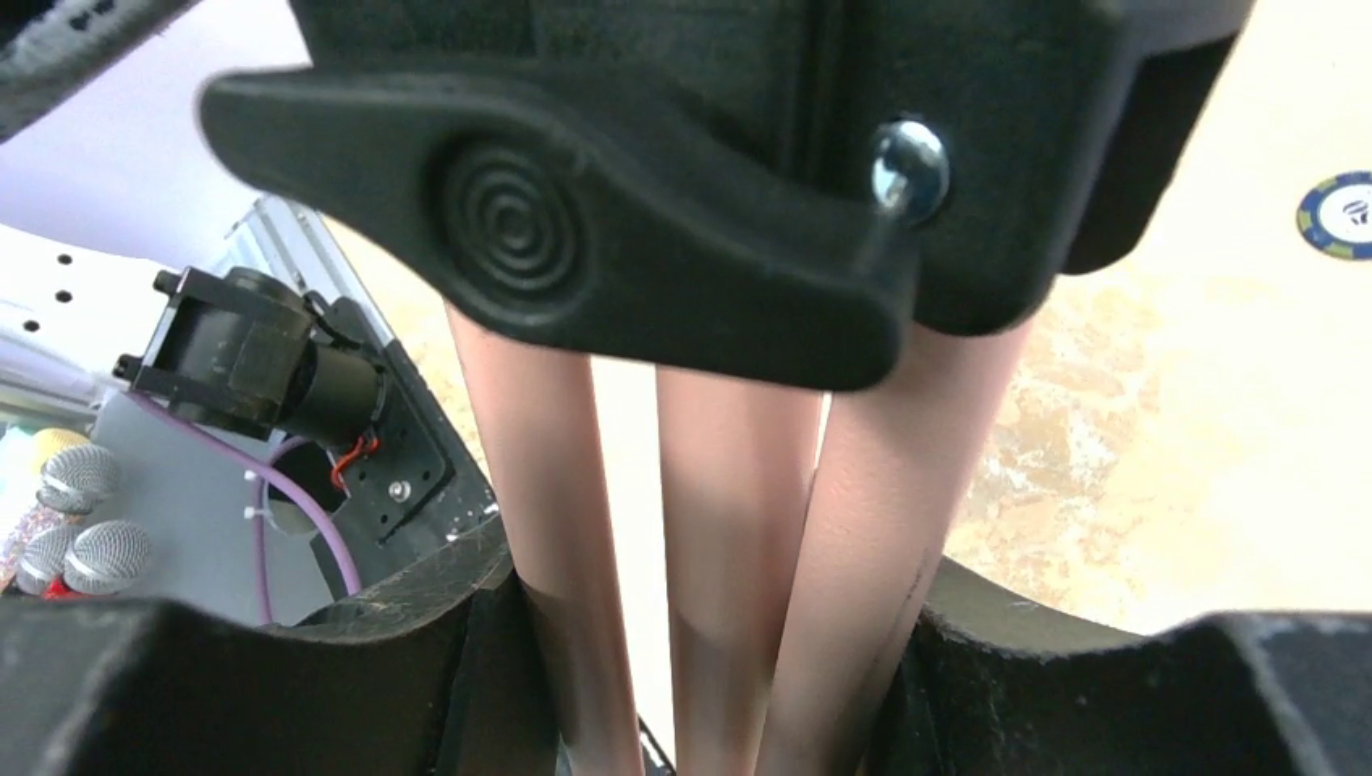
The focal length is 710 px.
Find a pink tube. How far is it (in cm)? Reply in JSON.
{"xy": [906, 432], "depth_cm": 5.9}
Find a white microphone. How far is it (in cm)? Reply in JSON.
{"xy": [107, 561], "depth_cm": 50.2}
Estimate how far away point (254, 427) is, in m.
0.400
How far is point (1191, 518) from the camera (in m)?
0.280
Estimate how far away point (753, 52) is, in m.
0.045
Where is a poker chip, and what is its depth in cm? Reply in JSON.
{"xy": [1335, 206], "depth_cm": 29.2}
